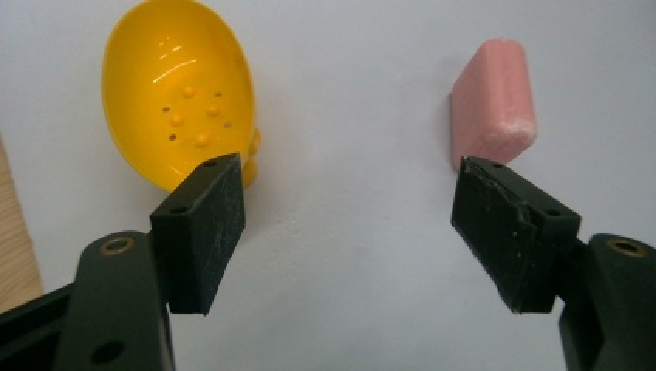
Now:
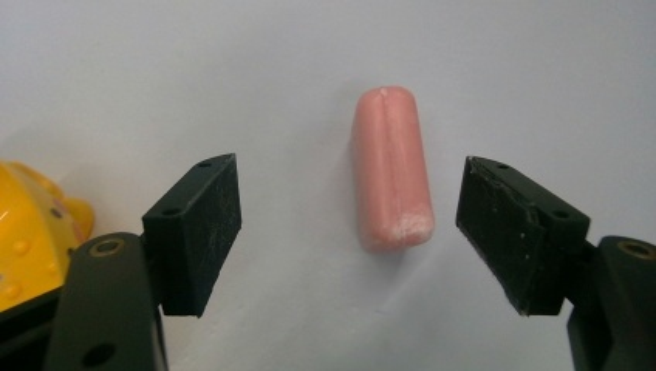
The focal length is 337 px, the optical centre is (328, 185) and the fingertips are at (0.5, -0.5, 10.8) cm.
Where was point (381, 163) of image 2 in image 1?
[498, 87]
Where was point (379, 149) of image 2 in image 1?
[495, 80]
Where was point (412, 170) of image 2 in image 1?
[523, 92]
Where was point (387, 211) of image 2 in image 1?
[504, 112]
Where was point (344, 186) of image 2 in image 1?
[440, 124]
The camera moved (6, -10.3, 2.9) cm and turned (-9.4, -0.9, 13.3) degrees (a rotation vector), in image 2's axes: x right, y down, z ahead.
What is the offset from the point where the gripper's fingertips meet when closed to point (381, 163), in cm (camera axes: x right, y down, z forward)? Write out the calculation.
In image 1: (498, 87)
Lens distortion: small
Without the rotation = (498, 87) rotated by (9.4, 0.9, -13.3) degrees = (482, -19)
Shift in y = -19 − 163 = -182 px
Pixels from centre = -19 − 185 = -204 px
Depth = (focal length × move down − pixels from centre × move ahead) / shift = (337 × (-10.3) − (-204) × 2.9) / (-182) = (-3471.1 − (-591.6)) / (-182) = -2879.5 / (-182) = 15.8 cm
Right of the camera = (x − centre x) × depth / focal length = (381 − 328) × 15.8 / 337 = 2.5 cm
Down from the camera = (y − centre y) × depth / focal length = (163 − 185) × 15.8 / 337 = -1.0 cm
Offset = (right, down, depth) − fingertips = (2.5, -1.0, 15.8) − (0.5, -0.5, 10.8) = (2.0, -0.5, 5.0) cm
Between the fingers? no
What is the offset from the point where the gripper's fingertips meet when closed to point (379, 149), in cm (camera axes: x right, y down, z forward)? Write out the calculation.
In image 1: (495, 80)
Lens distortion: small
Without the rotation = (495, 80) rotated by (9.4, 0.9, -13.3) degrees = (477, -26)
Shift in y = -26 − 149 = -175 px
Pixels from centre = -26 − 185 = -211 px
Depth = (focal length × move down − pixels from centre × move ahead) / shift = (337 × (-10.3) − (-211) × 2.9) / (-175) = (-3471.1 − (-611.9)) / (-175) = -2859.2 / (-175) = 16.3 cm
Right of the camera = (x − centre x) × depth / focal length = (379 − 328) × 16.3 / 337 = 2.5 cm
Down from the camera = (y − centre y) × depth / focal length = (149 − 185) × 16.3 / 337 = -1.7 cm
Offset = (right, down, depth) − fingertips = (2.5, -1.7, 16.3) − (0.5, -0.5, 10.8) = (2.0, -1.2, 5.5) cm
Between the fingers? no
